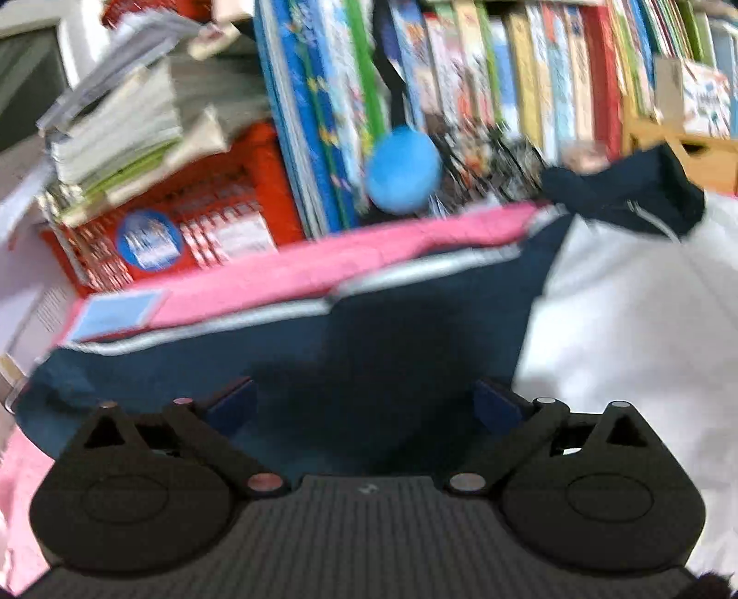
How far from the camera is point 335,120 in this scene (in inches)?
11.05

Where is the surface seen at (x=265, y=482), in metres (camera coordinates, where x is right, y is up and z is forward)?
(-0.021, -0.037, 0.061)

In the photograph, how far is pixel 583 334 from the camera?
17.2cm

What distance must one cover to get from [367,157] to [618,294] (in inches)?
9.42

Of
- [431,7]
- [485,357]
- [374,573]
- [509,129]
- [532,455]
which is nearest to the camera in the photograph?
[374,573]

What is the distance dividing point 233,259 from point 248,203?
66 mm

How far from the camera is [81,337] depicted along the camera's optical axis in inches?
12.04

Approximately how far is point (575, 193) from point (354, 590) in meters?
0.31

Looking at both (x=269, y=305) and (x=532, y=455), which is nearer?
(x=532, y=455)

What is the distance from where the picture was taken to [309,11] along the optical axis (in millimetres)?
217

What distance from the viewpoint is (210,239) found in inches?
13.00

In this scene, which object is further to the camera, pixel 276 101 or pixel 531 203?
pixel 531 203

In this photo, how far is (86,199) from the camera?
22.4 centimetres

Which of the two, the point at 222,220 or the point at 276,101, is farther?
the point at 222,220

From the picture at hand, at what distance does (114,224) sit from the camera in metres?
0.31

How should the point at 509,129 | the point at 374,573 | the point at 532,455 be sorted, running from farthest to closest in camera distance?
the point at 509,129, the point at 532,455, the point at 374,573

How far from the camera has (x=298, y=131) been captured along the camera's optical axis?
10.99 inches

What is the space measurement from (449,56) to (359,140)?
0.418ft

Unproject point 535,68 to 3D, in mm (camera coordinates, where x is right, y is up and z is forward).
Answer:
(177, 244, 274)

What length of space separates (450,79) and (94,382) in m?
0.43

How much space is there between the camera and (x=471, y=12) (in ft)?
0.78

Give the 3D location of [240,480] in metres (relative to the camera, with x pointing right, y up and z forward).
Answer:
(-0.026, -0.037, 0.061)

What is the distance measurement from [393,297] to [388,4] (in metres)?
0.27
